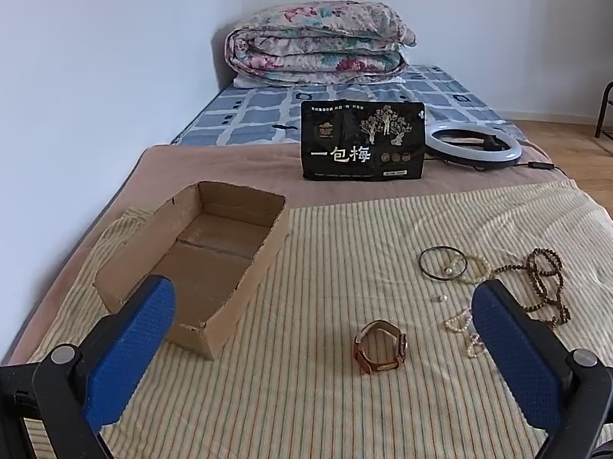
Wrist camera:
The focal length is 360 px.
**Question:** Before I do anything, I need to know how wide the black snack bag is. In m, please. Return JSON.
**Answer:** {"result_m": 0.149}

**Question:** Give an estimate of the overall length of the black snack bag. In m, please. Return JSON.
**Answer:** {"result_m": 0.233}

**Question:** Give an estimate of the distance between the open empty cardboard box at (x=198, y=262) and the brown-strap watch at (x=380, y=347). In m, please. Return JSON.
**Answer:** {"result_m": 0.273}

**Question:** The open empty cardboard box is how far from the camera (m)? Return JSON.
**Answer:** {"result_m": 0.474}

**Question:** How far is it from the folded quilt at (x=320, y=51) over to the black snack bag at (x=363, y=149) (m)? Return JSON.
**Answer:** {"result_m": 0.802}

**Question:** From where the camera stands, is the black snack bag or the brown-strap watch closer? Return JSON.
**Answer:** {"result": "brown-strap watch"}

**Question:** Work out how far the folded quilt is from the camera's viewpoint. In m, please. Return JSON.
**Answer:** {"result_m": 1.332}

